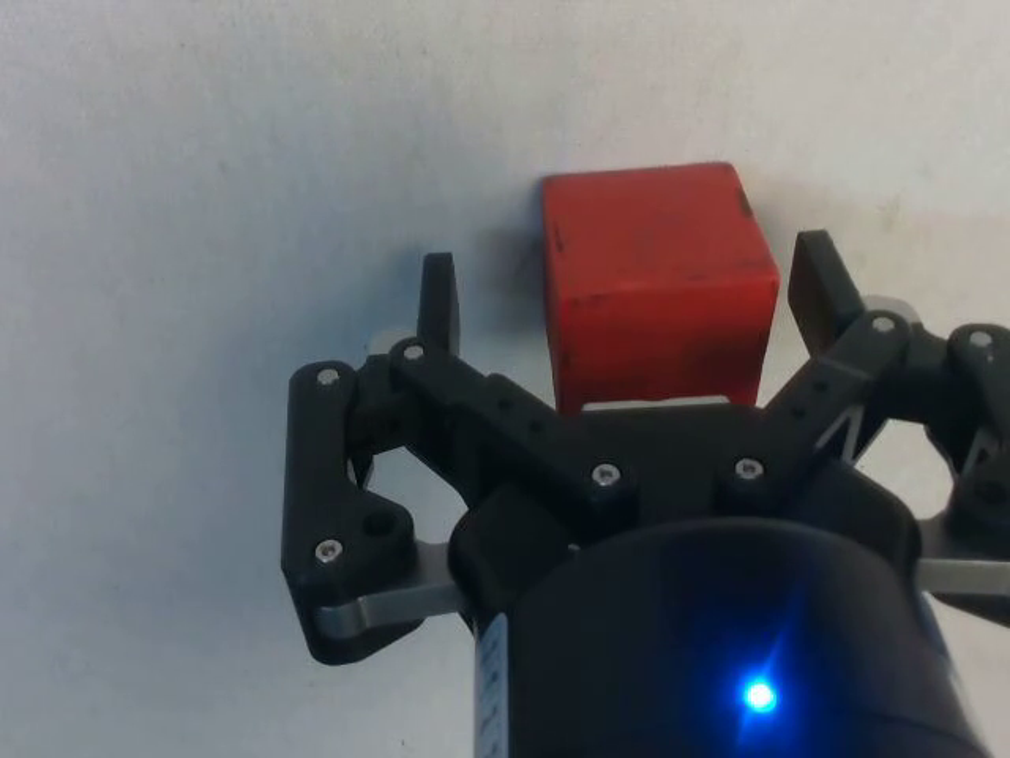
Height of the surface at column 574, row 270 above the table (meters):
0.041
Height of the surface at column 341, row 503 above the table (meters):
0.120
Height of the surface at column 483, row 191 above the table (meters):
0.000
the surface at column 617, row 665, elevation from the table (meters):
0.163
